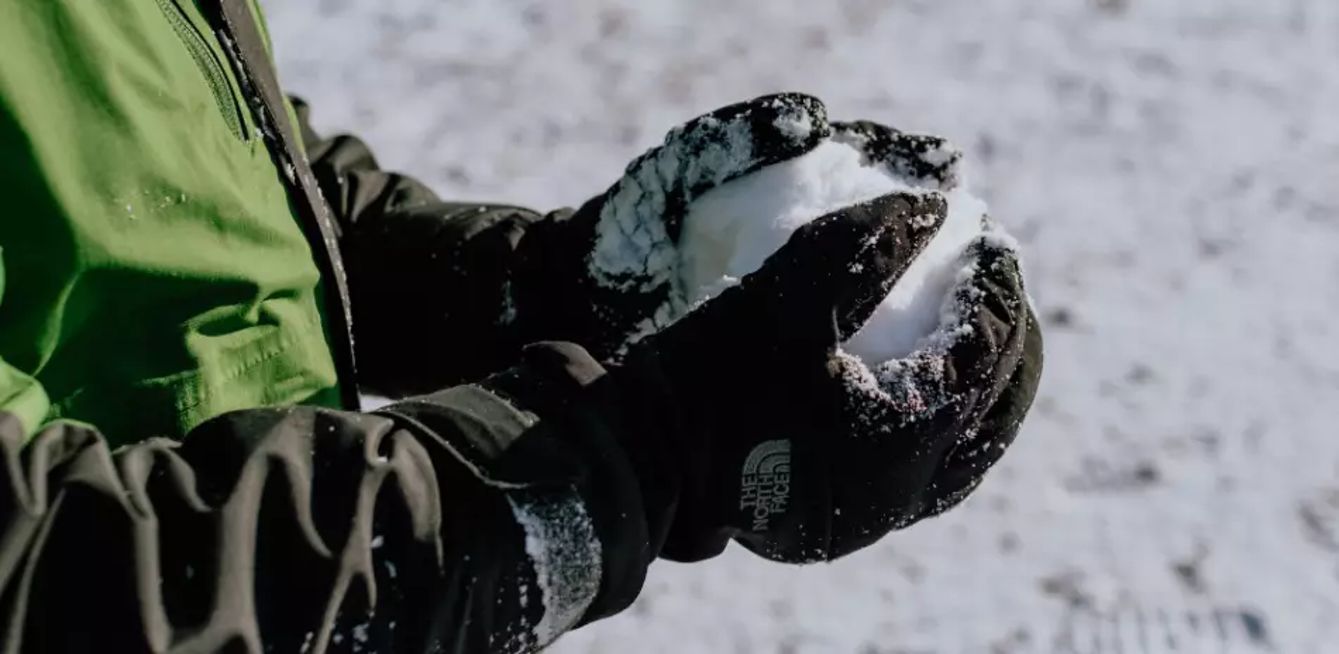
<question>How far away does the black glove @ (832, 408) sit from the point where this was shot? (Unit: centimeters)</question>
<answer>I'd estimate 66.6 cm.</answer>
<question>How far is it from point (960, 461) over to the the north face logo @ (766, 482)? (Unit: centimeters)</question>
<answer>They're about 9.0 cm apart.</answer>
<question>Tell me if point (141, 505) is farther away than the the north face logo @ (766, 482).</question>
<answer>nope</answer>
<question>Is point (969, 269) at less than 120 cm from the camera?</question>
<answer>yep</answer>
